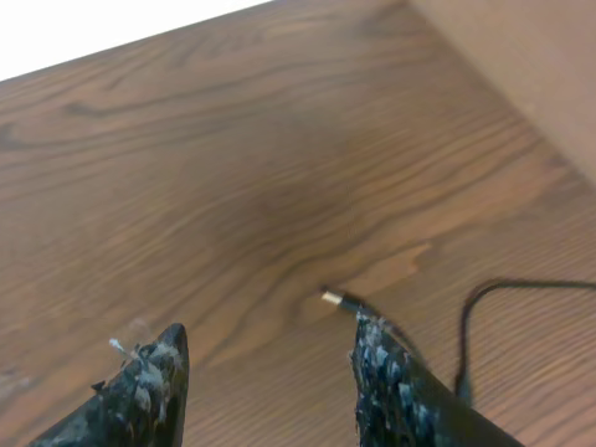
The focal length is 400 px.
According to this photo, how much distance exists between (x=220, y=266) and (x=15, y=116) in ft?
0.87

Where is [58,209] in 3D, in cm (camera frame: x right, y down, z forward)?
(-20.3, -1.2, 32.4)

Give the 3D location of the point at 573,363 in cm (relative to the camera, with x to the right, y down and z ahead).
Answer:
(18.5, 9.5, 28.8)

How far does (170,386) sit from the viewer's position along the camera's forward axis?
0.262 feet

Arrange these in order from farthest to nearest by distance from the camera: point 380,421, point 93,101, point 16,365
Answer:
point 93,101
point 16,365
point 380,421

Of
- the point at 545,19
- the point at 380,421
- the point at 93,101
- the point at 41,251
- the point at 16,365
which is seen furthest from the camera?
the point at 93,101

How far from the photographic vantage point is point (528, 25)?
1.202ft

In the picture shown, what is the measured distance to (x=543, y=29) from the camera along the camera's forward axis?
35.5cm

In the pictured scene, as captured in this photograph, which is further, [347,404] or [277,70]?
[277,70]

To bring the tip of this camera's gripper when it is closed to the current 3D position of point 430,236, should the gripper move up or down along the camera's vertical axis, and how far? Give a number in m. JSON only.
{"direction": "up", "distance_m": 0.024}

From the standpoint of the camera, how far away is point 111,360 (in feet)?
0.89

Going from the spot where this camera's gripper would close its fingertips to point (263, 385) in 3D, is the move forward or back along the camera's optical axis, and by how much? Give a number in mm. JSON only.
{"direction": "forward", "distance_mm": 174}

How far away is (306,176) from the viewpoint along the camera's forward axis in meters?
0.35

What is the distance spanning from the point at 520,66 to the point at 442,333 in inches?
10.27

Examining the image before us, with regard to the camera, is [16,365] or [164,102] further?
[164,102]

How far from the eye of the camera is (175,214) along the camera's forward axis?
32.8cm

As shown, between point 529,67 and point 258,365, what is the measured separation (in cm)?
34.9

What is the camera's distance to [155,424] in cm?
7.3

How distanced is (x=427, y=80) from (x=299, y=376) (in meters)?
0.31

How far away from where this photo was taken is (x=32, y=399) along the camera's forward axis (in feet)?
0.83

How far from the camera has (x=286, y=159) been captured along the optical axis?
1.181 feet

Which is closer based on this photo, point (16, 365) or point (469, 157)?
point (16, 365)

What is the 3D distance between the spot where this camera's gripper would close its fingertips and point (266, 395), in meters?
0.19

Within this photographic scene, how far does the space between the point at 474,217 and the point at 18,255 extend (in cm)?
37.0

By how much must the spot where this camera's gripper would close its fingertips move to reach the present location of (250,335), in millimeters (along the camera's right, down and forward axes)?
(-26, 45, 189)

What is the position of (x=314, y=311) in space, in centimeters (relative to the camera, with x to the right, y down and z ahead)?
(1.1, 6.4, 29.5)

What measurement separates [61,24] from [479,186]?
1.366ft
